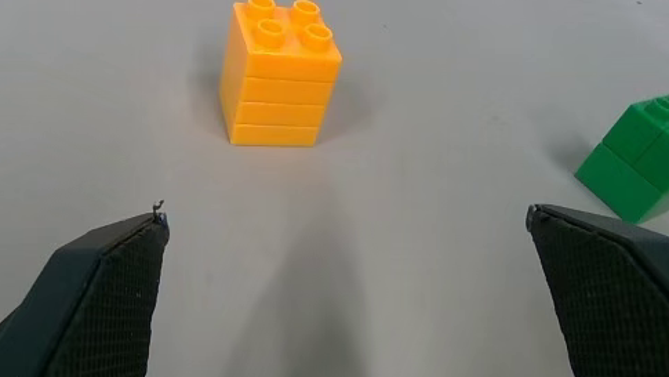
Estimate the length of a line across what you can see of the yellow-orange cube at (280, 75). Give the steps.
True size ≈ 4.7 cm
Edges: (272, 145), (289, 8)
Size in the image = sqrt((289 - 272)^2 + (145 - 8)^2) = 138 px
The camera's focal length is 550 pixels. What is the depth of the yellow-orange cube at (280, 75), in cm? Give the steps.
Distance from the camera = focal length * true size / size in the image = 550 * 4.7 / 138 = 18.7 cm
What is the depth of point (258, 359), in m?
0.137
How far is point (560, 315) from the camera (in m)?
0.091
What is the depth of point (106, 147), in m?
0.180
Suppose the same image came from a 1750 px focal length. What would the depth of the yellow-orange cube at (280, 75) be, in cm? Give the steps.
Distance from the camera = focal length * true size / size in the image = 1750 * 4.7 / 138 = 59.6 cm
